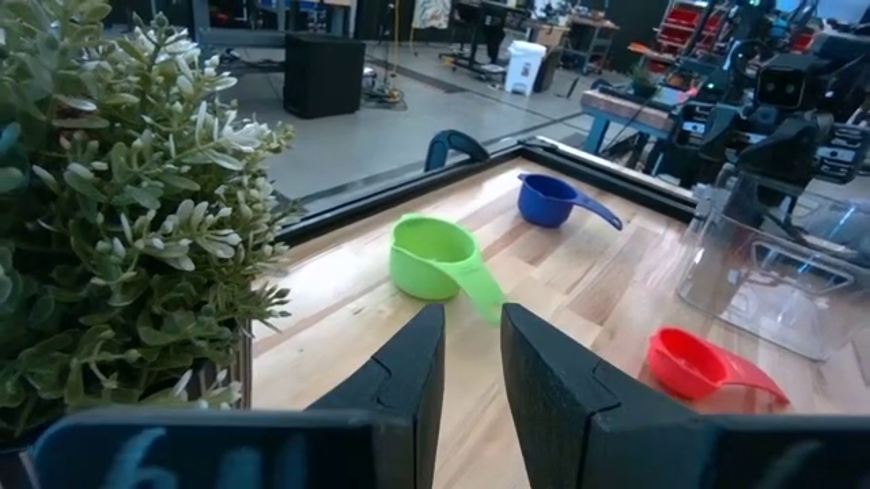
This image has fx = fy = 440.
Prompt: Along the approach vector, what's the offset from the TCP to the green measuring cup?
Response: The green measuring cup: 24.1 cm.

